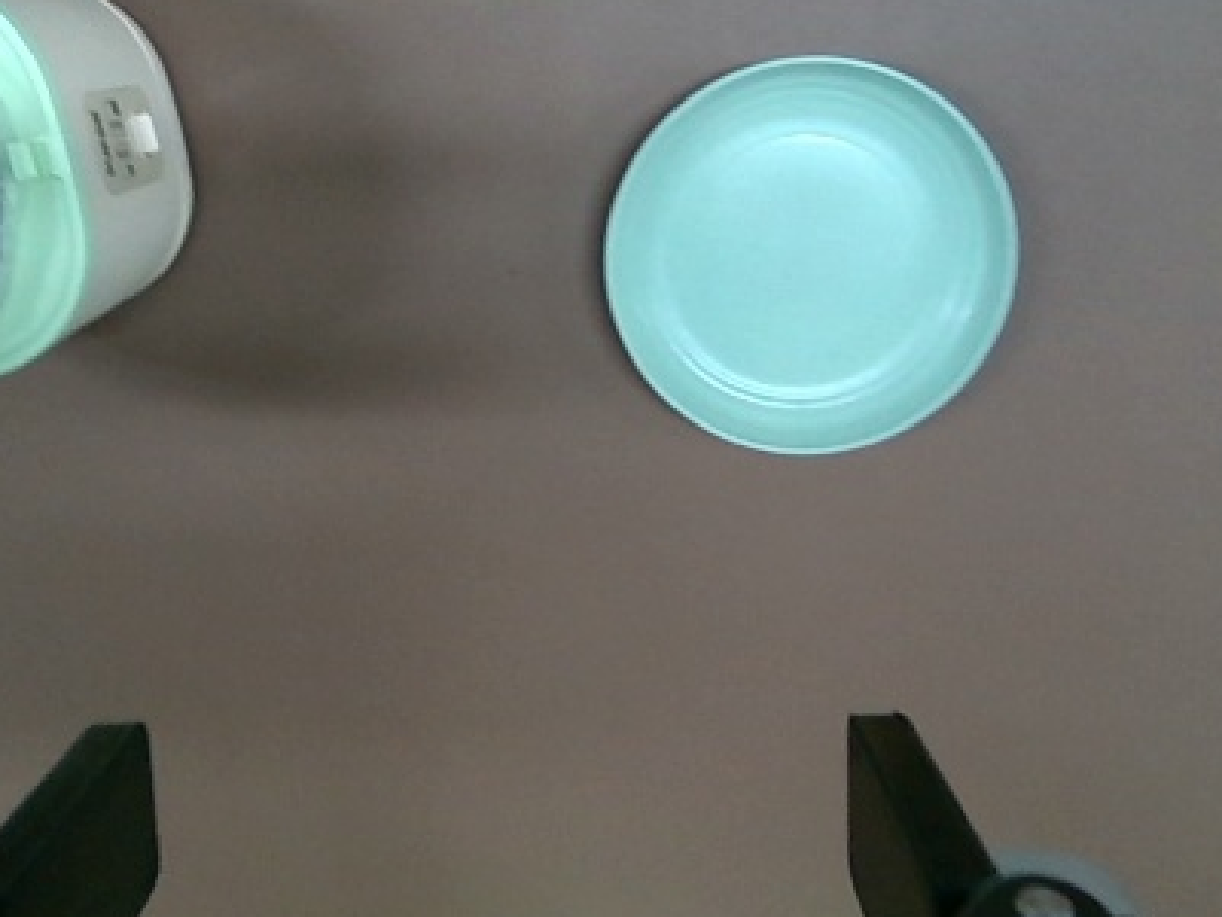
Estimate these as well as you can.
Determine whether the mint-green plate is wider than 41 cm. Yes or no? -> no
